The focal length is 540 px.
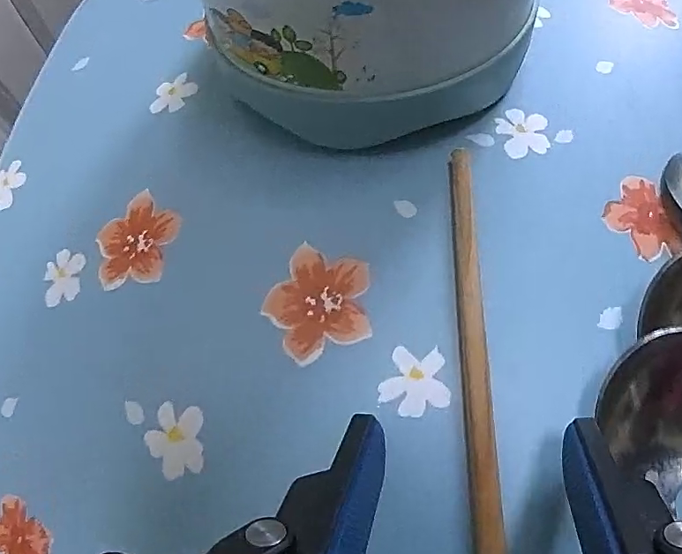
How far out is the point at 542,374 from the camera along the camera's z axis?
5.18 inches

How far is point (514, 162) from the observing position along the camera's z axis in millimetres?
155

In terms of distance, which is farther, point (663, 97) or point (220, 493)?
point (663, 97)

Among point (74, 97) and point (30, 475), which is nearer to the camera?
point (30, 475)

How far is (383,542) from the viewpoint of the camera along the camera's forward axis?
0.122m

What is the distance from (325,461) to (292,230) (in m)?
0.064

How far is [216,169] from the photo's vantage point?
167mm

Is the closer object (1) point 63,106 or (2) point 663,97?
(2) point 663,97

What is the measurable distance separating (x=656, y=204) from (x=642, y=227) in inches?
0.41

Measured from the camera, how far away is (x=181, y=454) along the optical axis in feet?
0.449

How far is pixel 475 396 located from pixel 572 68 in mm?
118

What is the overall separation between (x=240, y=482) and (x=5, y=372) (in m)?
0.091

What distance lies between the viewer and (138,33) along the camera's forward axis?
7.83 inches

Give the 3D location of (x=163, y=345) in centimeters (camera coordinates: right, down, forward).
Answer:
(-5.1, 1.8, 14.8)

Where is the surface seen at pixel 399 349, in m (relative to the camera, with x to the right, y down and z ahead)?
(0.015, 0.019, 0.139)

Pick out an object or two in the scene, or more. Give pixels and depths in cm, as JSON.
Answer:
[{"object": "small table", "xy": [63, 220], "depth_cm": 17.0}]

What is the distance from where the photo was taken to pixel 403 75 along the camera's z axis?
0.132 metres

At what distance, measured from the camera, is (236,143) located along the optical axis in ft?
0.556
